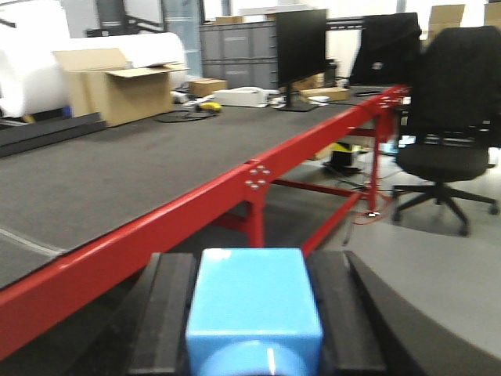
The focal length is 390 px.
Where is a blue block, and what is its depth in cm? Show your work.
Position in the image: (254, 301)
Endpoints: (189, 312), (318, 312)
Size in pixels = 318 - 189 = 129 px
Actual size ≈ 3.0 cm
Depth = focal length · actual size / size in pixels = 390 · 3.0 / 129 = 9.1 cm
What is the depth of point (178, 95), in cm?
222.2
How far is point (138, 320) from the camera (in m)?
0.089
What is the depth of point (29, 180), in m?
1.165
